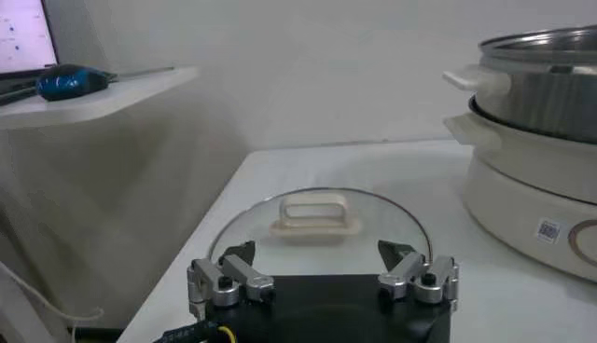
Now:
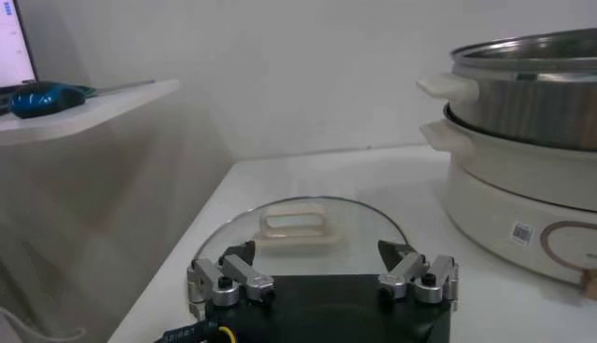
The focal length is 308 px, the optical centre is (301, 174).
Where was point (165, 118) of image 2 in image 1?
[182, 106]
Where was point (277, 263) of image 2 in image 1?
[295, 252]
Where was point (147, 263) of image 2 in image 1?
[161, 248]
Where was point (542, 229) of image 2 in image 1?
[571, 227]
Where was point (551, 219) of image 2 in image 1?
[581, 217]
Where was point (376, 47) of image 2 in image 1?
[397, 38]
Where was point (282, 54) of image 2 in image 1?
[301, 43]
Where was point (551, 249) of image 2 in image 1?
[580, 248]
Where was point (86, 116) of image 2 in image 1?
[110, 100]
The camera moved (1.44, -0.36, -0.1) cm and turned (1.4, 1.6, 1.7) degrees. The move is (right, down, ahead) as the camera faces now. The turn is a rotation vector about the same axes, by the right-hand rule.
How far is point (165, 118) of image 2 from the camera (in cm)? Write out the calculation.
In image 1: (182, 106)
Lens distortion: small
Without the rotation = (182, 106) rotated by (-1.4, -1.6, -1.7) degrees = (171, 117)
Parallax in x = 171 - 165 = 6 px, too small to triangulate
Estimated depth ≈ 71.2 cm
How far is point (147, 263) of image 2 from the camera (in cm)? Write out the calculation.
In image 1: (161, 248)
Lens distortion: small
Without the rotation = (161, 248) rotated by (-1.4, -1.6, -1.7) degrees = (152, 261)
Parallax in x = 152 - 147 = 5 px, too small to triangulate
Estimated depth ≈ 88.8 cm
